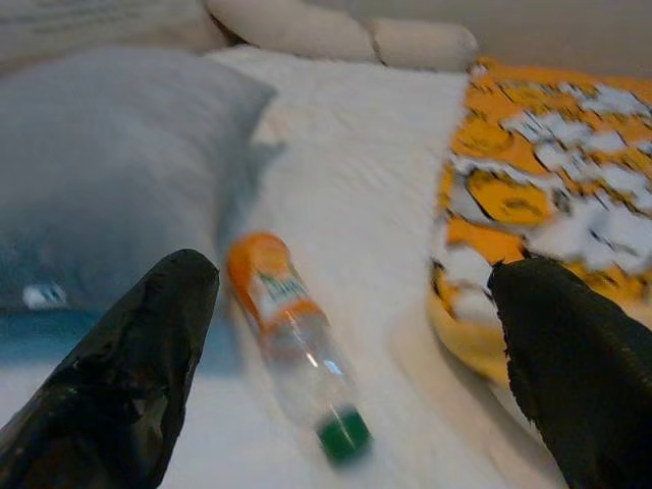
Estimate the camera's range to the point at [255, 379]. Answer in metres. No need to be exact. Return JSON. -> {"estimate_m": 0.30}
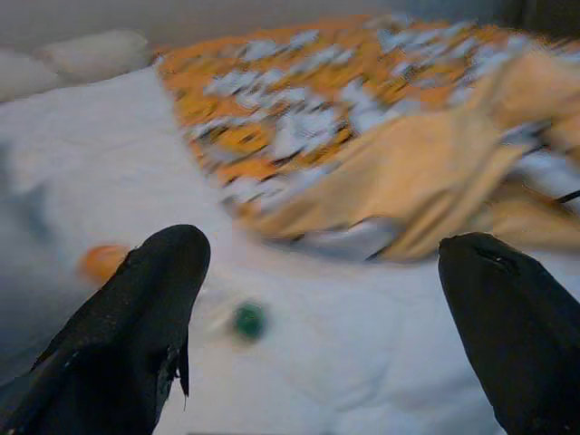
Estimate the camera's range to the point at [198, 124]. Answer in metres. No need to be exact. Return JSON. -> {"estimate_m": 0.68}
